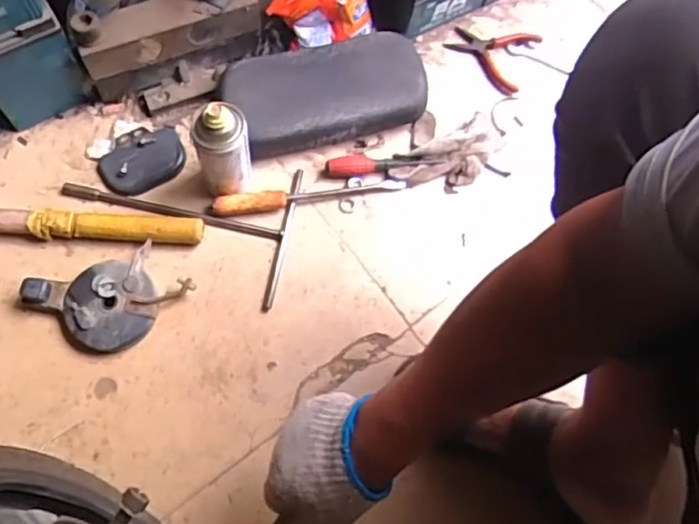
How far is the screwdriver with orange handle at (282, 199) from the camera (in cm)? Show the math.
Opposite edges: (209, 208), (406, 185)
Actual span across the view: about 26.7 cm
Span in pixels = sqrt((406 - 209)^2 + (208 - 185)^2) = 198 px
Focal length: about 610 px
Distance = focal length * actual span / span in pixels = 610 * 26.7 / 198 = 82.3 cm
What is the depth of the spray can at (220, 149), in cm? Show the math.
Opposite edges: (213, 101), (231, 194)
Actual span across the view: about 11.7 cm
Span in pixels = sqrt((231 - 213)^2 + (194 - 101)^2) = 95 px
Distance = focal length * actual span / span in pixels = 610 * 11.7 / 95 = 75.1 cm
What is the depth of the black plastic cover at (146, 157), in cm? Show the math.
Opposite edges: (101, 179), (181, 141)
Actual span across the view: about 12.2 cm
Span in pixels = sqrt((181 - 101)^2 + (179 - 141)^2) = 89 px
Distance = focal length * actual span / span in pixels = 610 * 12.2 / 89 = 83.6 cm
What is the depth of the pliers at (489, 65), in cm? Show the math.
Opposite edges: (443, 46), (542, 38)
Actual span across the view: about 15.4 cm
Span in pixels = sqrt((542 - 443)^2 + (46 - 38)^2) = 99 px
Distance = focal length * actual span / span in pixels = 610 * 15.4 / 99 = 94.9 cm
